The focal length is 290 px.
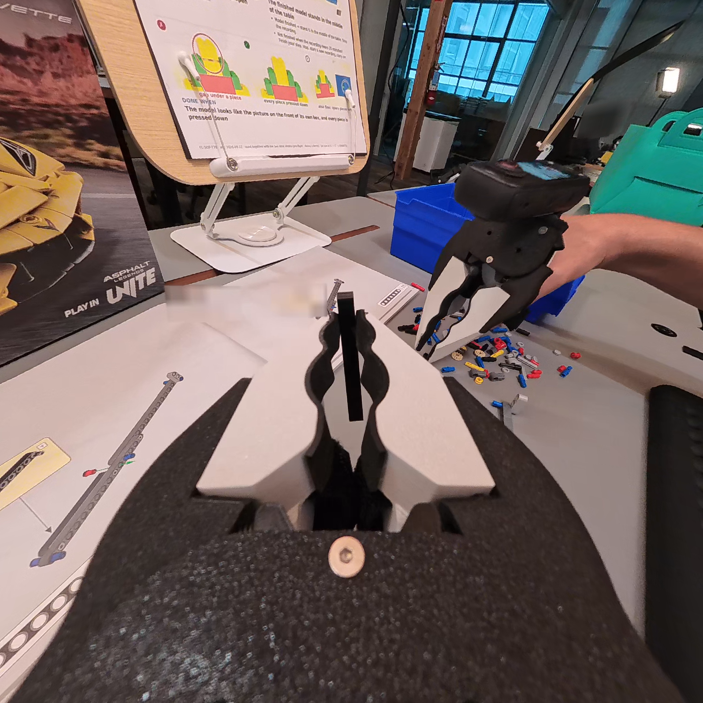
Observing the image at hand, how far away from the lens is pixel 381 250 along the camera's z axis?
0.546 m

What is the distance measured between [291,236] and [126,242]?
275 mm

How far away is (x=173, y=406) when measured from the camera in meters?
0.231

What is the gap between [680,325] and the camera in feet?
1.631

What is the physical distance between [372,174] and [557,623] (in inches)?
192.30

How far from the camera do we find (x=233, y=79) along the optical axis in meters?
0.313

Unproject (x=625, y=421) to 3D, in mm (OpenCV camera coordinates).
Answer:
(285, 73, 307)

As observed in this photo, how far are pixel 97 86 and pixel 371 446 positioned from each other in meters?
0.350

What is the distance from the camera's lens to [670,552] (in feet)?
0.656

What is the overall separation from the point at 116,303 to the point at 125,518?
1.077ft

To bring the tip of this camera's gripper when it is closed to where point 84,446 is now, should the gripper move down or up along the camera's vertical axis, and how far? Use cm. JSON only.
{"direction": "down", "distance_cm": 8.0}

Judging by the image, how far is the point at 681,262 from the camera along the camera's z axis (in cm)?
26.2

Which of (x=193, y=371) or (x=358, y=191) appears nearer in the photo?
(x=193, y=371)

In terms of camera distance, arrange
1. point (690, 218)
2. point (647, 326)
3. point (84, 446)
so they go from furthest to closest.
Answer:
point (690, 218), point (647, 326), point (84, 446)

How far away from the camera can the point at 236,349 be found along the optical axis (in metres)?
0.278

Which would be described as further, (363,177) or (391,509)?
(363,177)

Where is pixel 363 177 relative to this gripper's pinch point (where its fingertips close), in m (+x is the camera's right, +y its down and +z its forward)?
(0.031, -0.444, 0.626)

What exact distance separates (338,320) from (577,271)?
252mm

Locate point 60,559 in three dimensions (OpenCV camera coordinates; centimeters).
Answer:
(-15.8, 11.3, 16.0)

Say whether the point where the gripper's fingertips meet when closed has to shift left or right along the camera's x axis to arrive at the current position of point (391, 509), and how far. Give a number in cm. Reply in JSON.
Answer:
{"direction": "right", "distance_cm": 2.8}

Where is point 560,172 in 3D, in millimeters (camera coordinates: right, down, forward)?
(143, -122, 201)

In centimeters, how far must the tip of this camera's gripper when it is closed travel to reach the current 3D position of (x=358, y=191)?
77.3

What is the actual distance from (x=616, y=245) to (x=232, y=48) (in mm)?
422

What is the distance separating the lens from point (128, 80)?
25.5 centimetres

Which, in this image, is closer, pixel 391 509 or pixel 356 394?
pixel 356 394

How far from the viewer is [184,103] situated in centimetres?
28.5

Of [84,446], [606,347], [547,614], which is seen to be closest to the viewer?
[547,614]
